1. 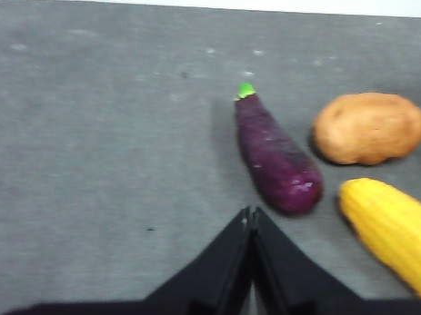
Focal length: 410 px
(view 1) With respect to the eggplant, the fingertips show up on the left side of the frame.
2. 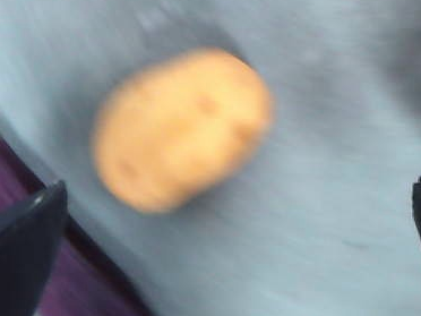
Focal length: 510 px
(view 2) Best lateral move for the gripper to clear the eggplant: right.
